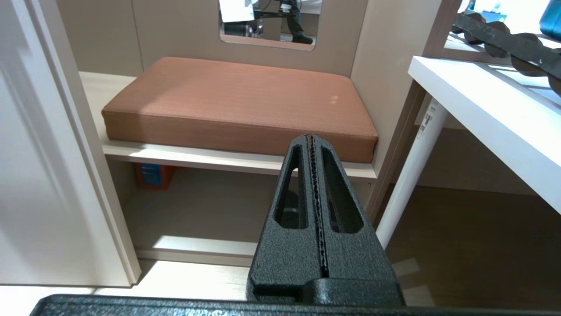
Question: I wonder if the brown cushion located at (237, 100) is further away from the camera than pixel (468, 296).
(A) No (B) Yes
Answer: (A)

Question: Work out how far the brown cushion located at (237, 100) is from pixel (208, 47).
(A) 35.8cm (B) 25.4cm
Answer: (A)

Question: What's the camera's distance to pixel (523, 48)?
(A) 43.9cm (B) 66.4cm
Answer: (A)

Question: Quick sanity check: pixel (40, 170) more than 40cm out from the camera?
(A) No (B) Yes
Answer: (B)

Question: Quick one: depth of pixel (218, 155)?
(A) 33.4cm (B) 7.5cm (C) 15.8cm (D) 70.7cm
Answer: (D)

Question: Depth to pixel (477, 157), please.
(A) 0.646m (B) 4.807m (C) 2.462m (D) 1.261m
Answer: (D)

